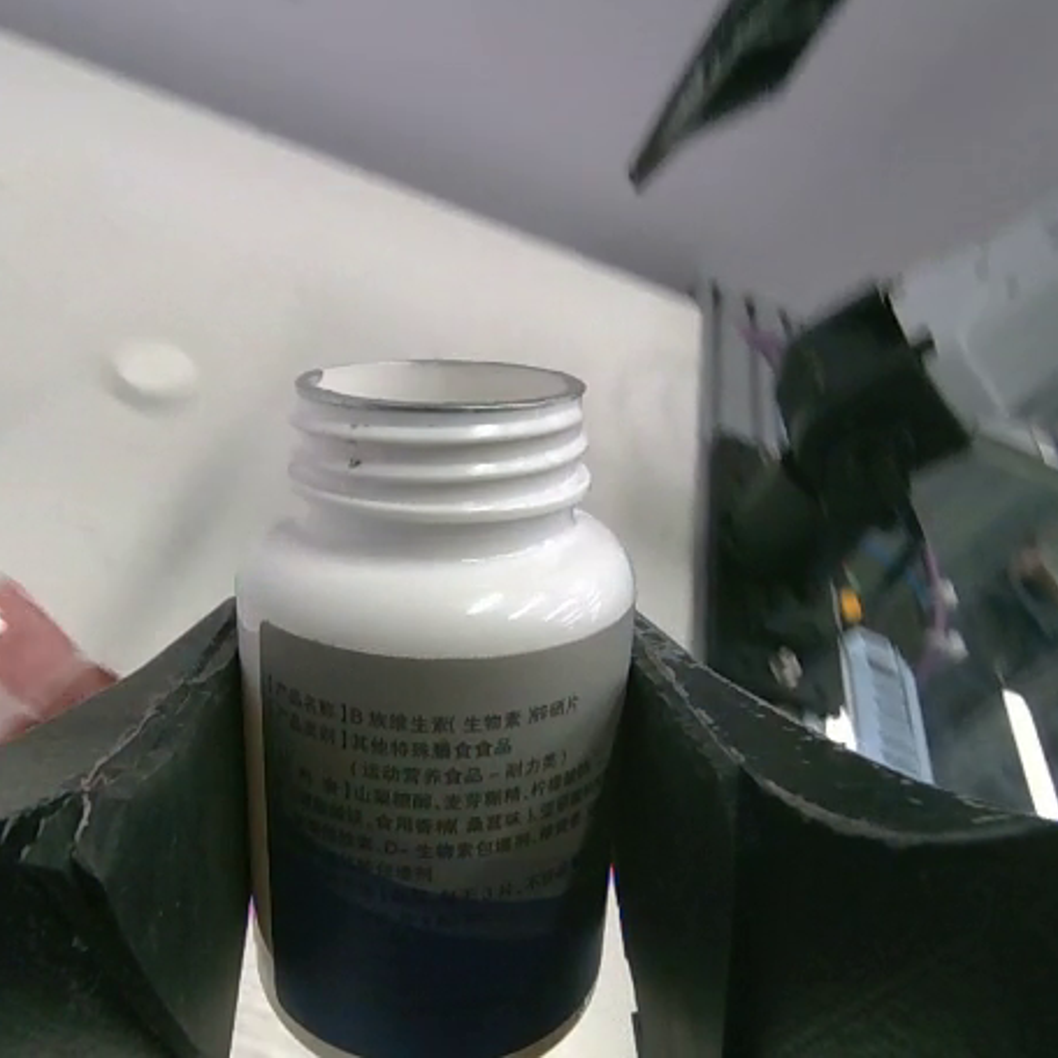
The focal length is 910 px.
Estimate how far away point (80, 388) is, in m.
0.445
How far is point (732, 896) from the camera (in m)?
0.075
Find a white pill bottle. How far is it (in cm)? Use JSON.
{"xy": [437, 616], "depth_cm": 9.4}
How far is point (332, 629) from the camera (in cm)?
9.6
